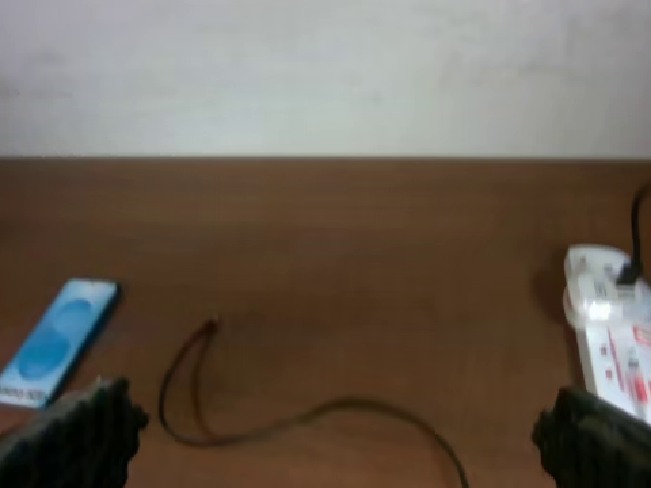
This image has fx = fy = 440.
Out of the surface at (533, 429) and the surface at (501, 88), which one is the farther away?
the surface at (501, 88)
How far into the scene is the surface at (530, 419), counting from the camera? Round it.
0.38 metres
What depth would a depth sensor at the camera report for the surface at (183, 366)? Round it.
0.47 metres
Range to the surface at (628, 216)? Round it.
0.52 metres
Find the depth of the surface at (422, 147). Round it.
0.64 metres
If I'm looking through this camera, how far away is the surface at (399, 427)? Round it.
0.39 metres
